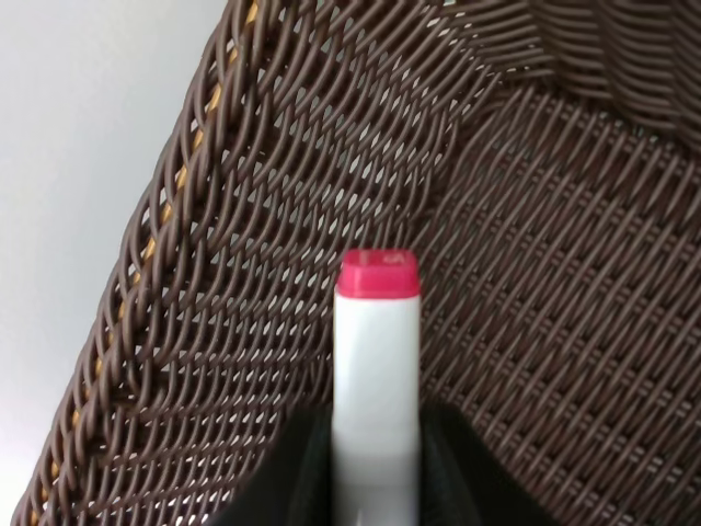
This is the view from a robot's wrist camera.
Where in the image can you see the white pink-tipped marker? -> <375, 374>
please estimate depth for the point at <507, 135>
Answer in a sentence. -> The camera depth at the point at <507, 135> is 0.232 m.
Quick check: how far is the point at <493, 445> from the point at <645, 446>? Answer in a sentence. -> The point at <493, 445> and the point at <645, 446> sit about 0.050 m from each other.
